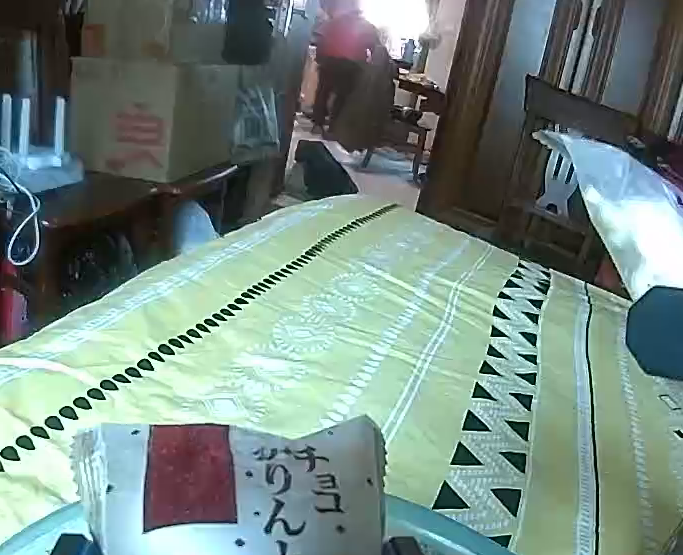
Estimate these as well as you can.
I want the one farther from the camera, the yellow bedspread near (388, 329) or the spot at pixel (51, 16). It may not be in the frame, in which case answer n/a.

It would be the spot at pixel (51, 16).

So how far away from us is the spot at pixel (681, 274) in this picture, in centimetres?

12.0 cm.

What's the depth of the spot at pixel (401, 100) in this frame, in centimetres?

Depth: 421.8 cm.

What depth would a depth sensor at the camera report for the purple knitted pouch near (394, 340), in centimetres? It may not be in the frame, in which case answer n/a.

n/a

